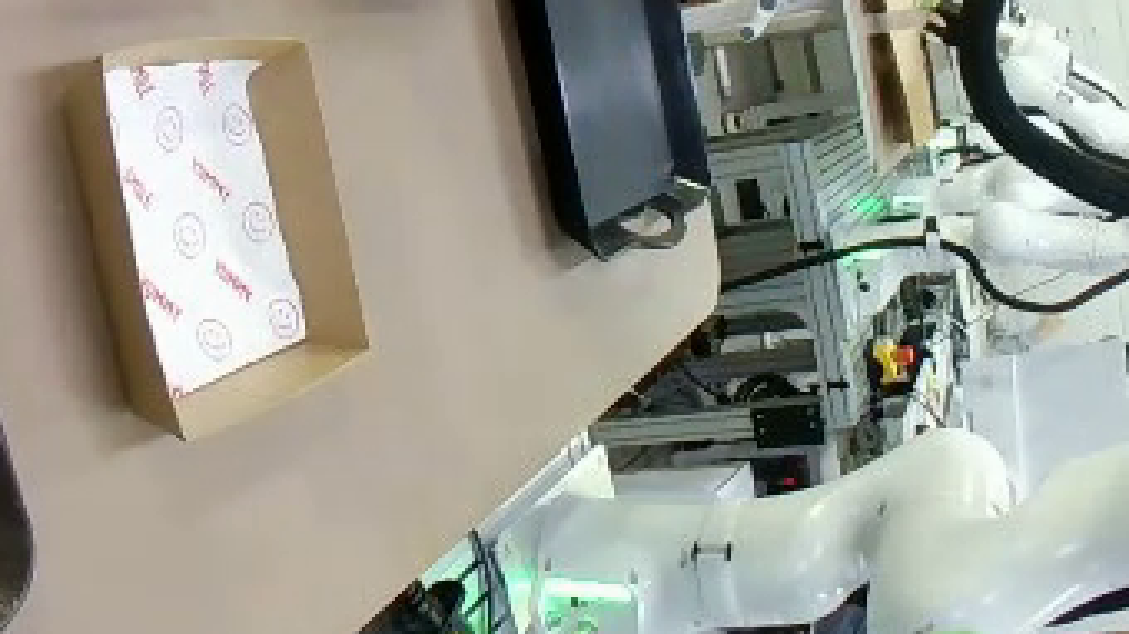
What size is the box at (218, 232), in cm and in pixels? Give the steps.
Actual size ≈ 15.6 cm
Edge pixels: (179, 42), (255, 412)
Apparent size = √((255 - 179)² + (412 - 42)²) = 378 px
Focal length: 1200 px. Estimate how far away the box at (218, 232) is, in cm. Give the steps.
Depth = focal length · actual size / apparent size = 1200 · 15.6 / 378 = 49.5 cm
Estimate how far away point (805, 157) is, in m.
2.45
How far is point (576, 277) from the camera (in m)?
0.82
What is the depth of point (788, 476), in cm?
259.1
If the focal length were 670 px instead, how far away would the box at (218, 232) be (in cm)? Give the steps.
Depth = focal length · actual size / apparent size = 670 · 15.6 / 378 = 27.7 cm
